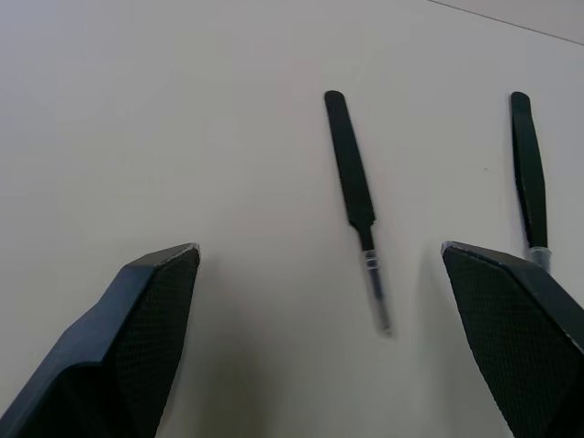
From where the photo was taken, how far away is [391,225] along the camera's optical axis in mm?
119

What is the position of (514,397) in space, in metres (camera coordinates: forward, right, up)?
(0.069, 0.043, -0.034)

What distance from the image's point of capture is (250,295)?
102 mm

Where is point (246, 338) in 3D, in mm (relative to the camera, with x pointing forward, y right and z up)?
(95, -12, -31)

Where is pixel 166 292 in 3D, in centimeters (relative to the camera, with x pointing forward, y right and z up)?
(7.5, -2.6, -1.5)

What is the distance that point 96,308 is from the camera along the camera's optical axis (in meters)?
0.063

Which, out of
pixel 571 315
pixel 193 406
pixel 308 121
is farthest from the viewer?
pixel 308 121

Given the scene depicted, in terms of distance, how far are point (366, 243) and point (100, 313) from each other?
78 mm

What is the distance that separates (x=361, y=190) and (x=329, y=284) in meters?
0.036

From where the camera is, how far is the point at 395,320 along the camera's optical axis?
0.336ft

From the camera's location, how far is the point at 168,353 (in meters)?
0.076

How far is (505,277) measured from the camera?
71 millimetres

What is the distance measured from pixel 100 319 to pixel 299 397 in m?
0.053

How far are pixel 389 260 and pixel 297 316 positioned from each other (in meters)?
0.034

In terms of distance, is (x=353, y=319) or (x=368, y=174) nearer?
(x=353, y=319)

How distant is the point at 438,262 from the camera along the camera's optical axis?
4.49 inches

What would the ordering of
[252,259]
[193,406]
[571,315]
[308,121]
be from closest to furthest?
[571,315] < [193,406] < [252,259] < [308,121]

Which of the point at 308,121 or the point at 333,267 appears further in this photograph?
the point at 308,121

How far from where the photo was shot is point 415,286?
109 millimetres

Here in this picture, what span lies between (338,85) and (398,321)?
0.101m

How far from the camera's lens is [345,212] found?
4.72 inches

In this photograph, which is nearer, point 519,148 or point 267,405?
point 267,405

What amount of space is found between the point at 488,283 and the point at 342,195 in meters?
0.057
